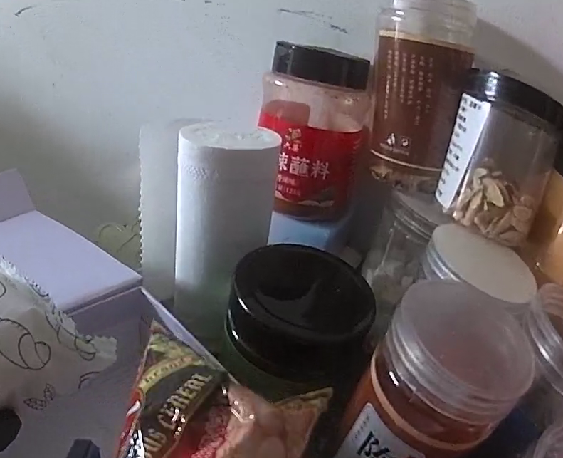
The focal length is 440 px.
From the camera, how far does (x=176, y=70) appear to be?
1.306ft

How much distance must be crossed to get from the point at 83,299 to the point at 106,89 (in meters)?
0.30

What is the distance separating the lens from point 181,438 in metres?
0.09

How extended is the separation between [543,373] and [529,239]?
0.299 ft

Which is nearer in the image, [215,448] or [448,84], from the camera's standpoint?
[215,448]

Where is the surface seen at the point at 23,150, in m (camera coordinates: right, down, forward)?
(-0.358, -0.131, 0.544)

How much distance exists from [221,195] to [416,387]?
0.479 ft

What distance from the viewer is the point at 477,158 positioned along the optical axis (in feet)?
0.70

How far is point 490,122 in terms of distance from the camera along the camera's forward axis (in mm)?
205

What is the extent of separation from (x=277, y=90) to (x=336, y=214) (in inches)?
3.78

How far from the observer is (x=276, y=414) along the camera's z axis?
0.10m

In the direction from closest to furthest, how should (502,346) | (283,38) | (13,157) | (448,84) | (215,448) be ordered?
(215,448), (502,346), (448,84), (283,38), (13,157)

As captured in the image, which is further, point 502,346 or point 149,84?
point 149,84

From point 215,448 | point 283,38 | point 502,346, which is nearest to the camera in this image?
point 215,448

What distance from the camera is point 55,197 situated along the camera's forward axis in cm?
55.5

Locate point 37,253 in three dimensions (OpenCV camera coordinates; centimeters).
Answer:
(-17.2, 1.2, 27.8)

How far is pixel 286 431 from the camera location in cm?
9.8

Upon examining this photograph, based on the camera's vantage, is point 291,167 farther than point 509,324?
Yes

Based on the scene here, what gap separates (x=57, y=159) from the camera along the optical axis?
52.1 cm

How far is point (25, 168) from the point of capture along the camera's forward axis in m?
0.56

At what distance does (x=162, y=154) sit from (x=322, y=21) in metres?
0.17

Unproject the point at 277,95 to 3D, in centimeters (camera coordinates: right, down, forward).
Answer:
(0.1, -9.4, 29.7)

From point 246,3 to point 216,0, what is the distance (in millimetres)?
30
